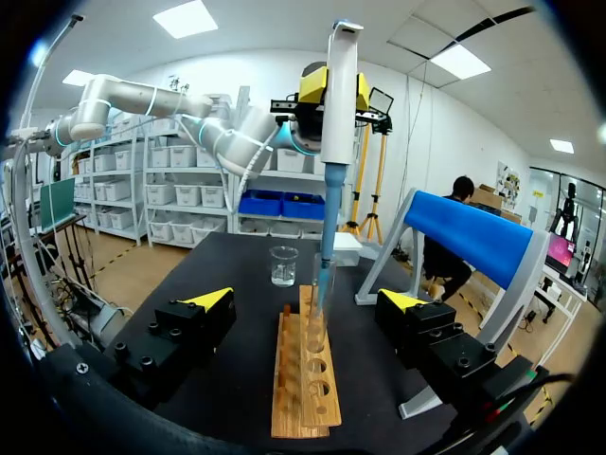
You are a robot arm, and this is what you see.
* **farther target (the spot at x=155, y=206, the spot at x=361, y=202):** spot at x=361, y=202
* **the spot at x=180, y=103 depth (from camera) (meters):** 0.47
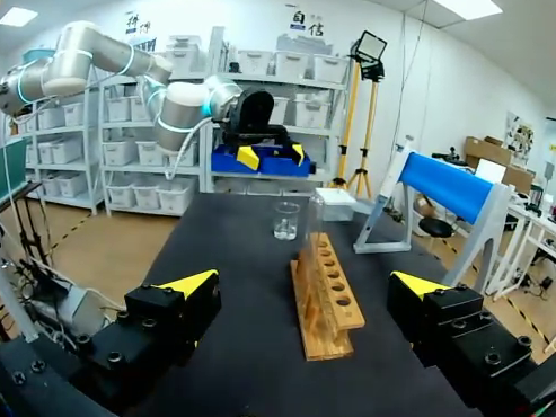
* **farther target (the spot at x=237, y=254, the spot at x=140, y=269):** spot at x=140, y=269
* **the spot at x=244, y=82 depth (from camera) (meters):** 2.03
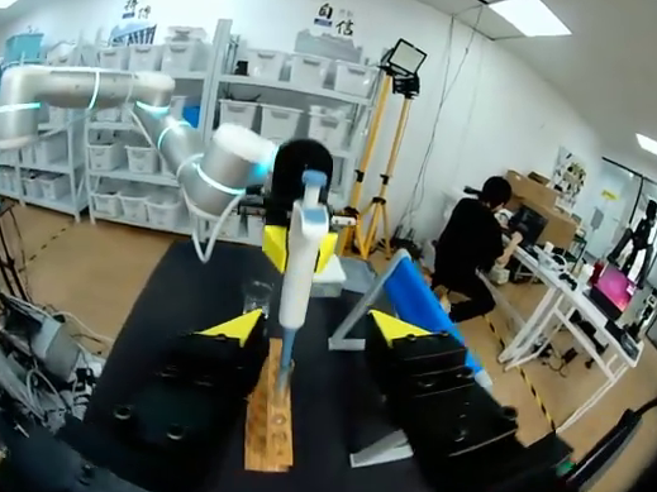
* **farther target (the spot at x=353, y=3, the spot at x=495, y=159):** spot at x=495, y=159
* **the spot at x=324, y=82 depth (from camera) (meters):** 1.74
